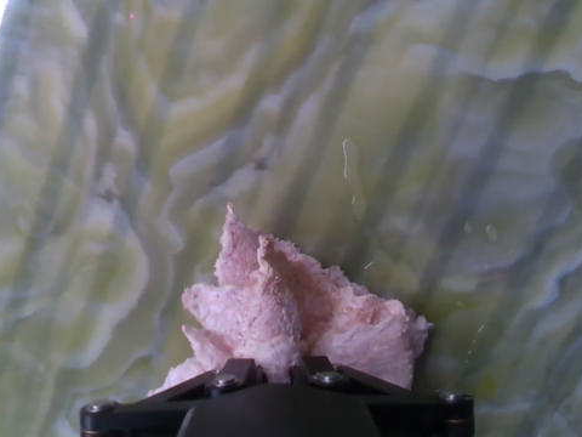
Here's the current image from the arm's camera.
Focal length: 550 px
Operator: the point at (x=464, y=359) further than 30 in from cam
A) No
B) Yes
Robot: A
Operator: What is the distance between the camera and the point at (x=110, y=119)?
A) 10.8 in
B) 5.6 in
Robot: A
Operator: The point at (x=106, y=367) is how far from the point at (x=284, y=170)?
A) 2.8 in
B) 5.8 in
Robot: B
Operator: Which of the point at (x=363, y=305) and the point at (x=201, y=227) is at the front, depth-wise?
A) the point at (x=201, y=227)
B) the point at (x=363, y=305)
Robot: B
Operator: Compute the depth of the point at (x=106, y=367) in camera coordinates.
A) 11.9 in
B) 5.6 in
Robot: A
